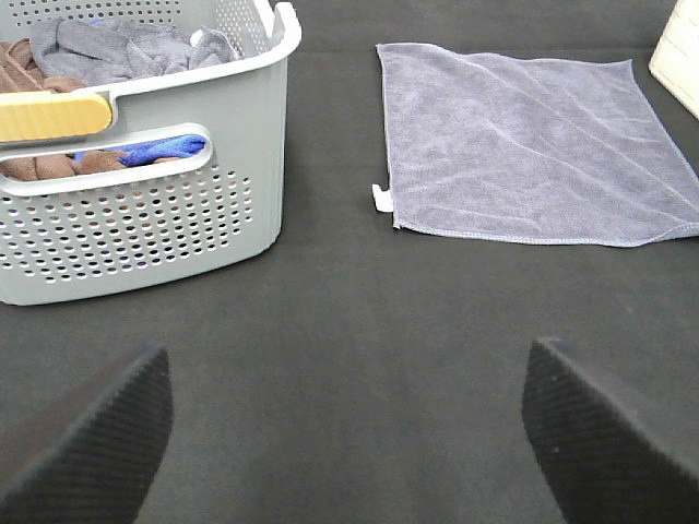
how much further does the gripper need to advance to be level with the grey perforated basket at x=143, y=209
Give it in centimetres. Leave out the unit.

24.1

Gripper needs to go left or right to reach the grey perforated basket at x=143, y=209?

left

